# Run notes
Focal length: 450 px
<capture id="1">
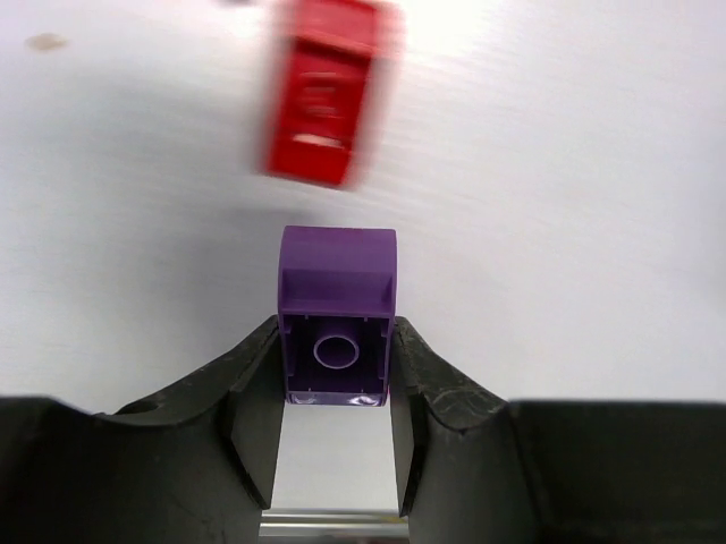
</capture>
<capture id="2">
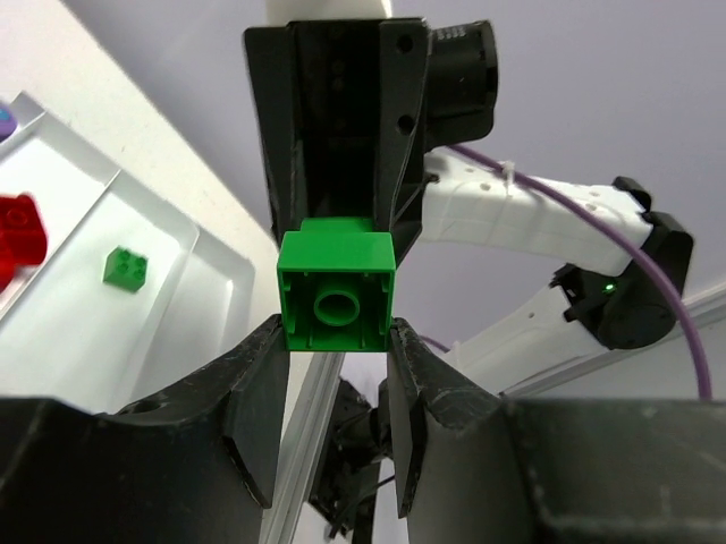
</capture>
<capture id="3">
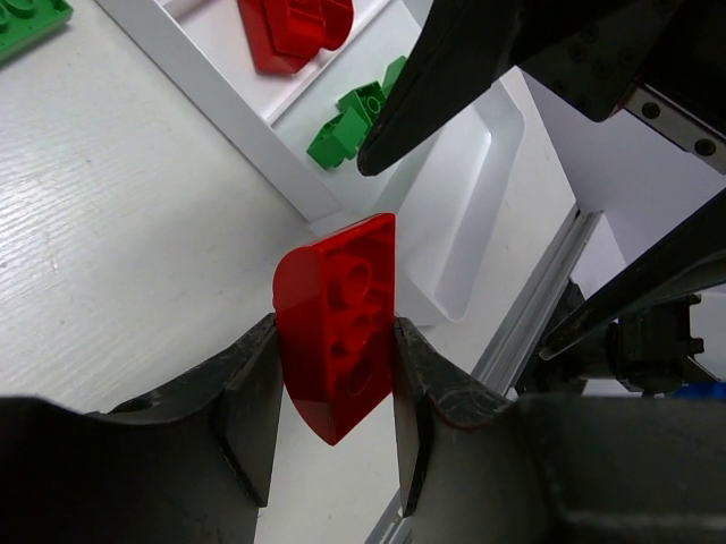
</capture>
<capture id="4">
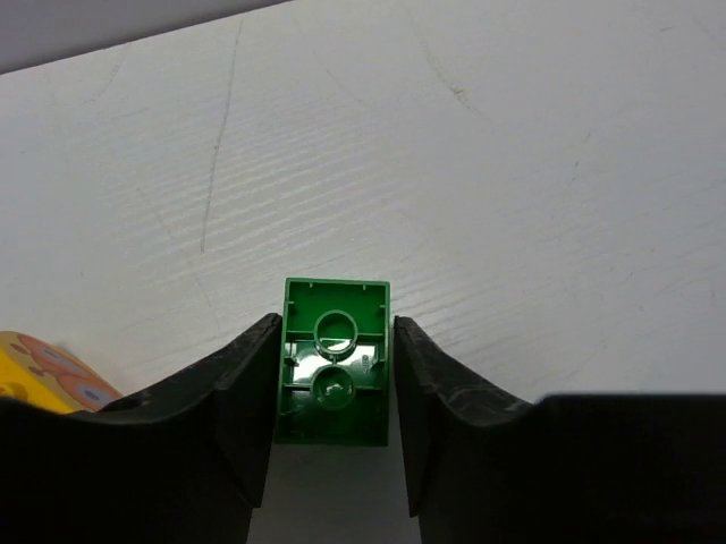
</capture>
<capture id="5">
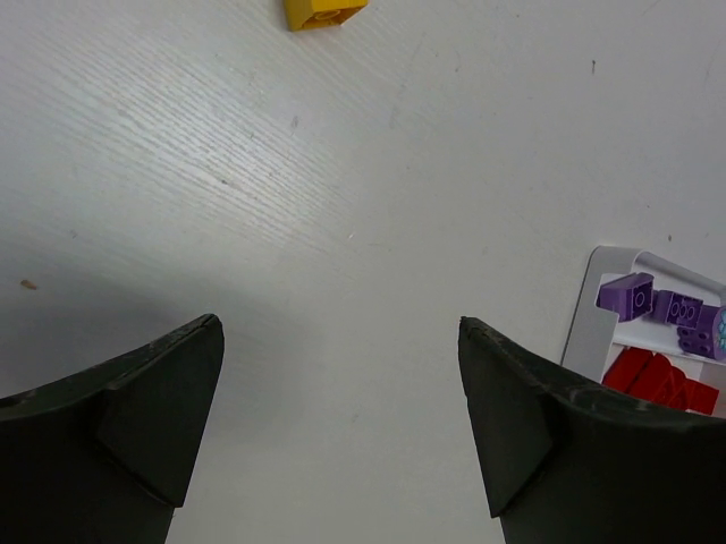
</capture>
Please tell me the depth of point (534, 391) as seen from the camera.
0.085 meters

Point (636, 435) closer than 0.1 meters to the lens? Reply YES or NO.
YES

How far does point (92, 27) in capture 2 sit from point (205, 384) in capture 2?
0.768 meters

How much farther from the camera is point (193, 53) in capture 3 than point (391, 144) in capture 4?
0.065 meters

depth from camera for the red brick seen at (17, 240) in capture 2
0.330 meters

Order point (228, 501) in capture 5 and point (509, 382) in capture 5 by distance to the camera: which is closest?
Point (509, 382) in capture 5

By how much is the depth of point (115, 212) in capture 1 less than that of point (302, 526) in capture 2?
0.299 meters

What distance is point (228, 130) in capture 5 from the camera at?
0.231 meters

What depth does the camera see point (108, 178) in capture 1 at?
0.158 meters

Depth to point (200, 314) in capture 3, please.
0.253 meters

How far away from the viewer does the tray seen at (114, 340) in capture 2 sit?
0.395 meters

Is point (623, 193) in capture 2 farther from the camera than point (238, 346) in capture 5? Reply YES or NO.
YES

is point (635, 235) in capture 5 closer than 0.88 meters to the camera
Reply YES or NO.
YES

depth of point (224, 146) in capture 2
0.708 meters

